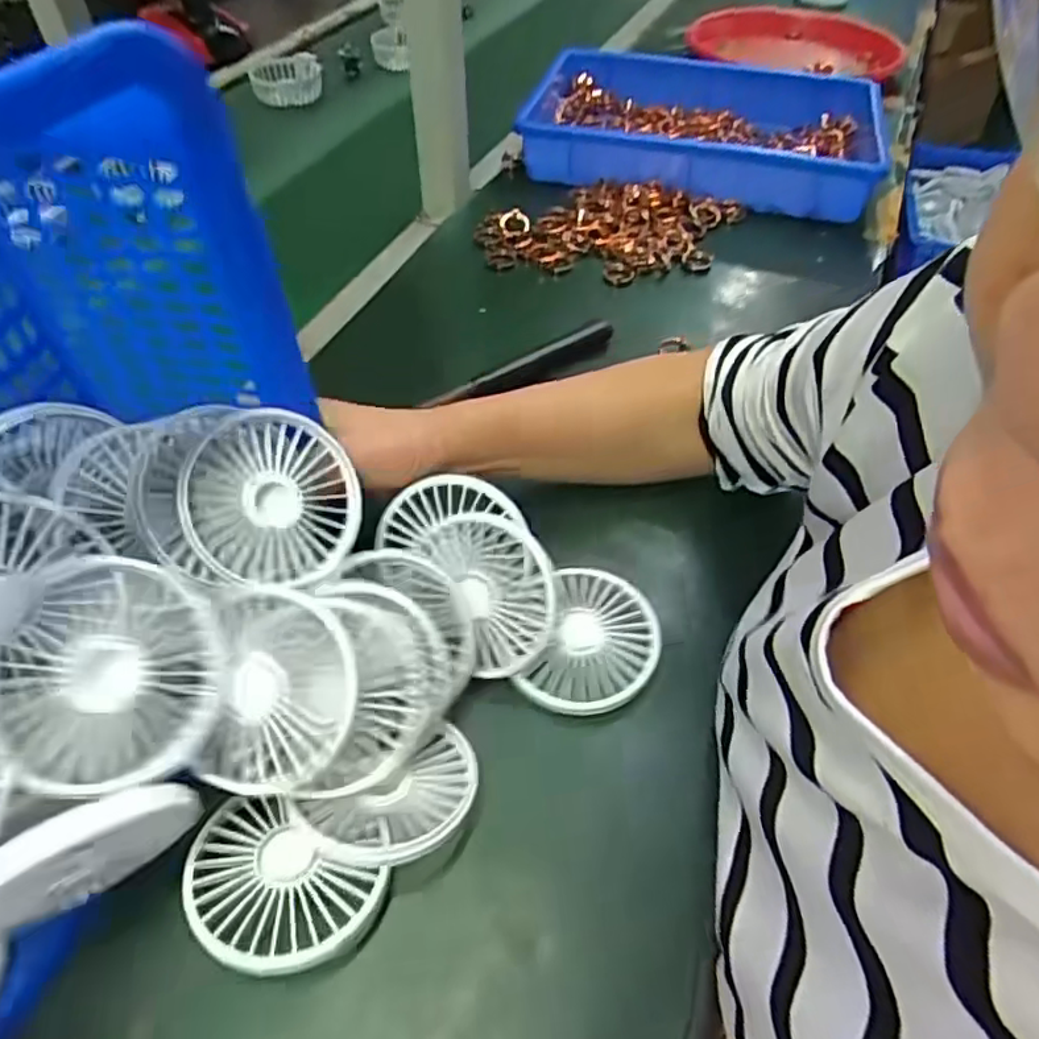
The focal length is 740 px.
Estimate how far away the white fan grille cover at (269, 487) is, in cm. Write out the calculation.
Edges: (176, 497), (362, 497)
True size ≈ 9.4 cm
Apparent size = 362 - 176 = 186 px
Distance = focal length · true size / apparent size = 740 · 9.4 / 186 = 37.4 cm
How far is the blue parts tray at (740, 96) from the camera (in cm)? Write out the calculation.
Edges: (518, 112), (889, 157)
True size ≈ 42.7 cm
Apparent size = √((889 - 518)² + (157 - 112)²) = 374 px
Distance = focal length · true size / apparent size = 740 · 42.7 / 374 = 84.5 cm
